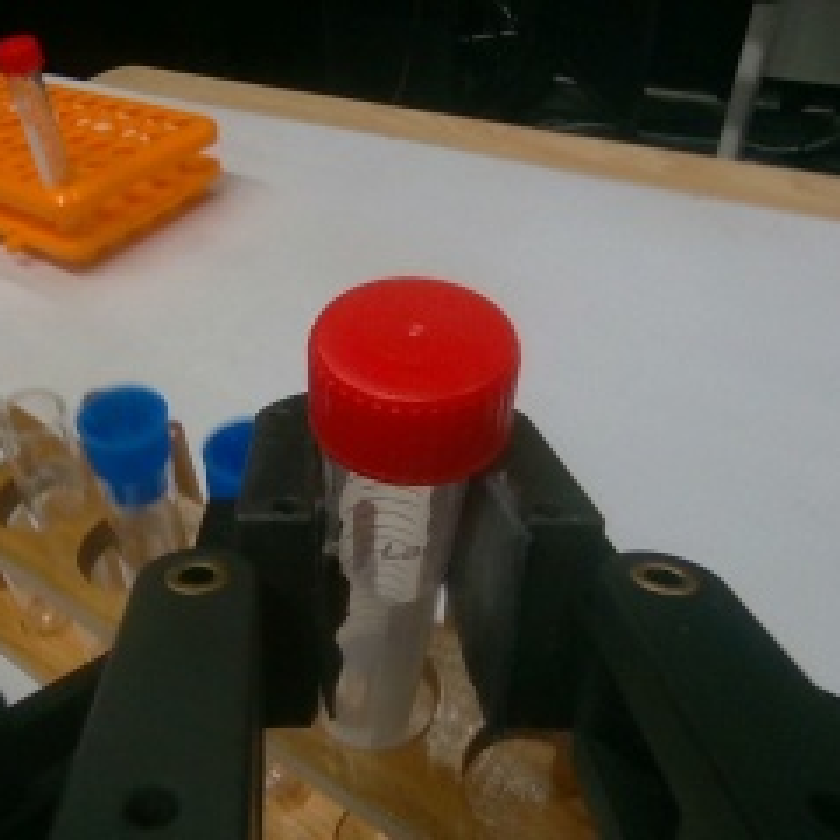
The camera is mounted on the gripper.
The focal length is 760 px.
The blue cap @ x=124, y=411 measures 1.4 centimetres across.
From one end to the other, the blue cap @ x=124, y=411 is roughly 2.1 centimetres.
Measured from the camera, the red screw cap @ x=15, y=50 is 35.3 centimetres away.
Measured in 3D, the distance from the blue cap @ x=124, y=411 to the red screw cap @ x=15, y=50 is 29.3 centimetres.
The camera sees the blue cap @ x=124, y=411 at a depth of 13.9 centimetres.
